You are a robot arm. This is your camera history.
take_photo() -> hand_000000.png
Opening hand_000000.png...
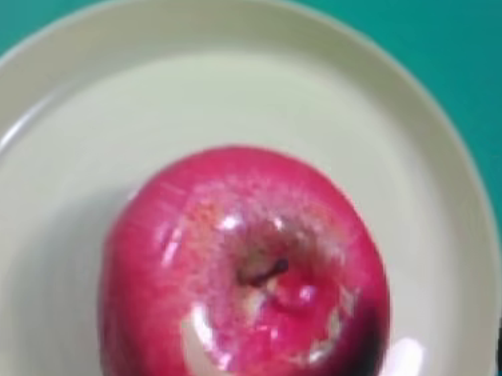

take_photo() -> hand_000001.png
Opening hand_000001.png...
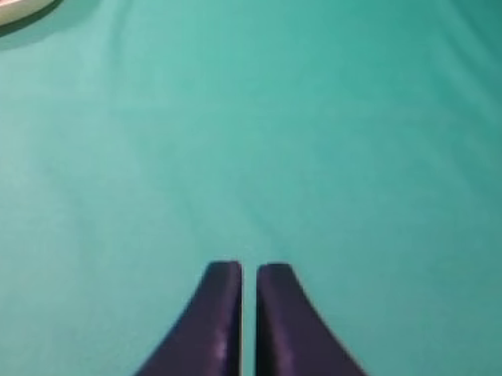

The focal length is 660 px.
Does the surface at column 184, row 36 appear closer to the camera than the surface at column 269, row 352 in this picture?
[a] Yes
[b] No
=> b
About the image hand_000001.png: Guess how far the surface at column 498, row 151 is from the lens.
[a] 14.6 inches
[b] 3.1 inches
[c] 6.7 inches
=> a
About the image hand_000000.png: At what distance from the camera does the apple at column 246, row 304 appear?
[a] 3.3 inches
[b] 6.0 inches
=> b
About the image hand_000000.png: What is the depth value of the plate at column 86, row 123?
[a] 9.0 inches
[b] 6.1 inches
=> a
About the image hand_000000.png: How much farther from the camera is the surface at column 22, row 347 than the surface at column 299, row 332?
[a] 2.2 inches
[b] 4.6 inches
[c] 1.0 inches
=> a
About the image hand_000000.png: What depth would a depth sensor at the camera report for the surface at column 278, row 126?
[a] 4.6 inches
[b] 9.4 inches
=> b
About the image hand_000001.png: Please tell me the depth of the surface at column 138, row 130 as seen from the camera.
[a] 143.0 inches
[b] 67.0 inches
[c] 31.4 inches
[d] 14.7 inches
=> d
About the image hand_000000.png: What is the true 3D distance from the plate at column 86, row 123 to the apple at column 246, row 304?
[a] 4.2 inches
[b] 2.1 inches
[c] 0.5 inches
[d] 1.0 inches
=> a
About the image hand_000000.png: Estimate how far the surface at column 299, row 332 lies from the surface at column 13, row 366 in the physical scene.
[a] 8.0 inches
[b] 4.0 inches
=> b
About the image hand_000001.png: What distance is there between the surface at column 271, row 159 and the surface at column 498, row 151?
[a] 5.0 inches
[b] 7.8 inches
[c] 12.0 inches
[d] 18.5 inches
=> a
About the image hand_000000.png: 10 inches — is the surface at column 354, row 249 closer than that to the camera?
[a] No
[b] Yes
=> b
